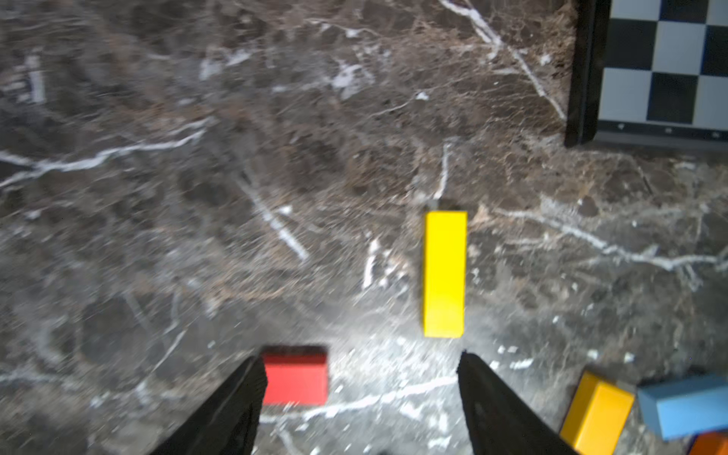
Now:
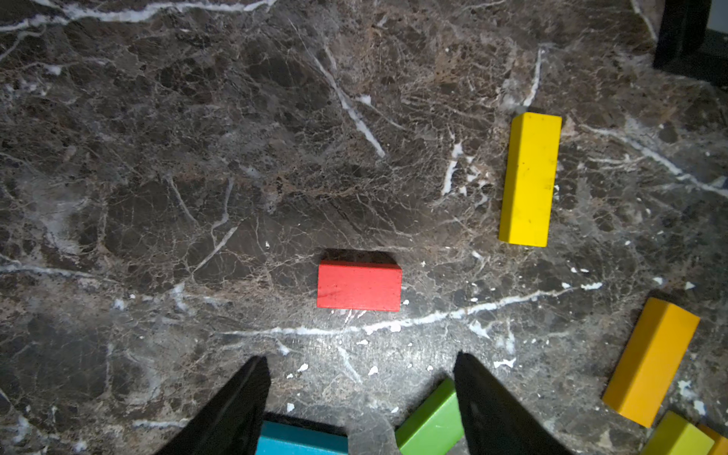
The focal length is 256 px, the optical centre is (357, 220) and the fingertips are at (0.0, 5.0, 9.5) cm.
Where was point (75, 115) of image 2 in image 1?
[50, 249]
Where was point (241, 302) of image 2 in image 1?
[192, 396]
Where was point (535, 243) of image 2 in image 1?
[453, 334]
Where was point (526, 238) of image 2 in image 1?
[443, 330]
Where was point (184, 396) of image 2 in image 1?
out of view
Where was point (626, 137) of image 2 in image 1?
[543, 217]
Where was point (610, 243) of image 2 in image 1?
[537, 321]
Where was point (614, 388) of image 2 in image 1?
out of view
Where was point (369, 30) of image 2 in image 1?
[283, 149]
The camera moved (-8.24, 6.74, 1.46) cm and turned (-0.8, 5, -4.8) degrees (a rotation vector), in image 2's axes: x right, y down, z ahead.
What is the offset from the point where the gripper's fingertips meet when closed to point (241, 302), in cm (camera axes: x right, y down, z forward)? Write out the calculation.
Match in image 1: (192, 396)
Lens distortion: small
Corrected for the turn = (192, 396) rotated by (0.8, -5, 4.8) degrees = (145, 386)
Parallax in x = 145 - 241 = -96 px
Pixels from centre = 145 - 357 = -212 px
Depth = (focal length · move right - pixels from centre · move ahead) / parallax = (256 · (-8.24) - (-212) · 1.46) / (-96) = (-2109.44 - (-309.52)) / (-96) = -1799.92 / (-96) = 18.7 cm
Right of the camera ≈ -8.6 cm
Down from the camera ≈ 5.6 cm
Offset = (right, down, depth) - fingertips = (-8.6, 5.6, 18.7) - (0.0, 5.0, 9.5) = (-8.6, 0.6, 9.2) cm
Between the fingers? no
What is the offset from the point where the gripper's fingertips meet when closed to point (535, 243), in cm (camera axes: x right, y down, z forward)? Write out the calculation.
Match in image 1: (453, 334)
Lens distortion: small
Corrected for the turn = (453, 334) rotated by (0.8, -5, 4.8) degrees = (419, 333)
Parallax in x = 419 - 535 = -116 px
Pixels from centre = 419 - 357 = 62 px
Depth = (focal length · move right - pixels from centre · move ahead) / parallax = (256 · (-8.24) - 62 · 1.46) / (-116) = (-2109.44 - 90.52) / (-116) = -2199.96 / (-116) = 19.0 cm
Right of the camera = (x - centre x) · depth / focal length = (535 - 357) · 19.0 / 256 = 13.2 cm
Down from the camera = (y - centre y) · depth / focal length = (243 - 220) · 19.0 / 256 = 1.7 cm
Offset = (right, down, depth) - fingertips = (13.2, 1.7, 19.0) - (0.0, 5.0, 9.5) = (13.2, -3.3, 9.5) cm
Between the fingers? no
